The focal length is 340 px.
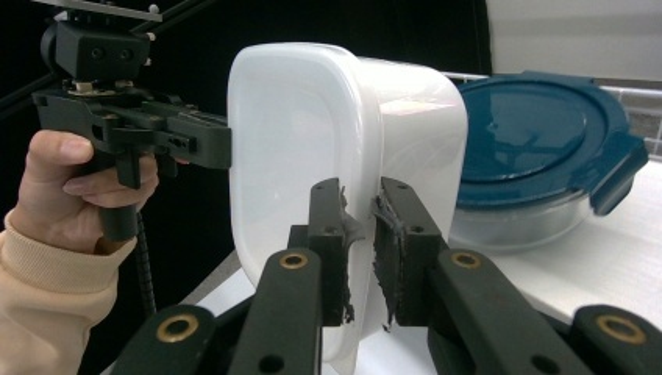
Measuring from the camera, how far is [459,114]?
0.523 ft

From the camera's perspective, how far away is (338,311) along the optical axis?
0.249 ft

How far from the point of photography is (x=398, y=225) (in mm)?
79

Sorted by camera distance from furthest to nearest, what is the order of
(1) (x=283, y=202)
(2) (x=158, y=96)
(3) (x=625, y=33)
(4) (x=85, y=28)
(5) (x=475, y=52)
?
1. (5) (x=475, y=52)
2. (3) (x=625, y=33)
3. (2) (x=158, y=96)
4. (4) (x=85, y=28)
5. (1) (x=283, y=202)

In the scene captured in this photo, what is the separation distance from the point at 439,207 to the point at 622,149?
0.115 metres

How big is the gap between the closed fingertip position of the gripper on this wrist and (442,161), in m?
0.065

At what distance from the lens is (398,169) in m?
0.132

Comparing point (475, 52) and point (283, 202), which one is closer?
point (283, 202)

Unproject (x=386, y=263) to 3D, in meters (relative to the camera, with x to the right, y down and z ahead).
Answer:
(0.015, 0.019, 0.087)

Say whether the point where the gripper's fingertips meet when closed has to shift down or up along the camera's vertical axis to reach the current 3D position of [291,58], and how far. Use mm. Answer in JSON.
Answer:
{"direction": "up", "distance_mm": 60}

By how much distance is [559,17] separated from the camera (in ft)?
4.012

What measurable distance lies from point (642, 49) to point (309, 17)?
3.697ft

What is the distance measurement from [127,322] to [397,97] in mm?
1493

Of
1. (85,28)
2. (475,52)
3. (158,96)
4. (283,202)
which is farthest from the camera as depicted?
(475,52)

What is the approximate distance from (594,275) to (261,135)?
0.722 ft

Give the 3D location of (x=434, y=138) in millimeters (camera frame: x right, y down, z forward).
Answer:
(45, -21, 145)

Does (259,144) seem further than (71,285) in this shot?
No

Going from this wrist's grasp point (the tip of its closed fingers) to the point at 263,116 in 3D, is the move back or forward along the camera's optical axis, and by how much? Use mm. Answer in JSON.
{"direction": "forward", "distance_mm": 55}

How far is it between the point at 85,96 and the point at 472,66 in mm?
1533

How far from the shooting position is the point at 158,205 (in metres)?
1.186

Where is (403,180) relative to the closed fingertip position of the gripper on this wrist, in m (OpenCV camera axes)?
(0.021, -0.011, 0.026)

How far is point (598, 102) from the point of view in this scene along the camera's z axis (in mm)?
217

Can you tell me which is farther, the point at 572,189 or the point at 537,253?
the point at 537,253

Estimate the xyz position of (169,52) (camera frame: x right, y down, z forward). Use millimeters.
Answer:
(-482, -409, 1012)

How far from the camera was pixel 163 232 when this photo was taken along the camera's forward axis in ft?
4.034

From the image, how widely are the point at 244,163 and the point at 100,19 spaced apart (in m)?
0.138

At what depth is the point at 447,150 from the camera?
156 millimetres
